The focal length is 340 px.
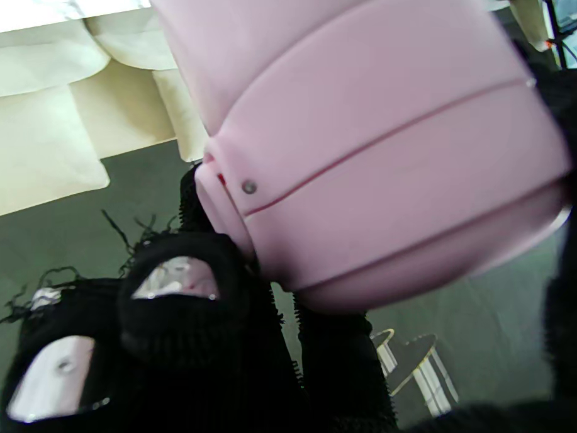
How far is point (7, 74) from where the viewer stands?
16.04 inches

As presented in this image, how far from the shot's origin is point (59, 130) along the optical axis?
0.447 m

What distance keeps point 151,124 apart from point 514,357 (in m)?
1.028

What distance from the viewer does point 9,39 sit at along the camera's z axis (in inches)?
15.86

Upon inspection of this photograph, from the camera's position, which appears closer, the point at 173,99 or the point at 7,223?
the point at 7,223

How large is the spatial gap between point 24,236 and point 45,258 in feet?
0.127

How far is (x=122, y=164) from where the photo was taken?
0.495 meters

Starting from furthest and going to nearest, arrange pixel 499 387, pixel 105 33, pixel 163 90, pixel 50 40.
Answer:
pixel 499 387 → pixel 163 90 → pixel 105 33 → pixel 50 40

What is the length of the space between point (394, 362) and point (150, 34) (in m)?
0.736

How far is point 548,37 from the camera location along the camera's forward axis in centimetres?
111.3

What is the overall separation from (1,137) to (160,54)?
249 mm

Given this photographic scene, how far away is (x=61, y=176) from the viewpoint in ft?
1.461

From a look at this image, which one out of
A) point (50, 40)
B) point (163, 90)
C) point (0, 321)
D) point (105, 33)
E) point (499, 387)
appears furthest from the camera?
point (499, 387)

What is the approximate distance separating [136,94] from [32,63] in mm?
136

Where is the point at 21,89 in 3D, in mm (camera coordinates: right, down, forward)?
(-349, -167, 419)

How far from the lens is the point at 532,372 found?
0.968 metres

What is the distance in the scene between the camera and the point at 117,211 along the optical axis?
19.07 inches

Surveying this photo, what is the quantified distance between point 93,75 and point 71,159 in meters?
0.129

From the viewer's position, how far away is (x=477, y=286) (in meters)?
0.895

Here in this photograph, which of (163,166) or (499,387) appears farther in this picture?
(499,387)

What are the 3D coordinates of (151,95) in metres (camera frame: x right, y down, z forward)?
(-0.214, -0.188, 0.521)

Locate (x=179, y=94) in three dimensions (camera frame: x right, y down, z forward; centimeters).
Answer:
(-17.6, -19.7, 54.1)

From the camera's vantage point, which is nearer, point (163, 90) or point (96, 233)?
point (96, 233)
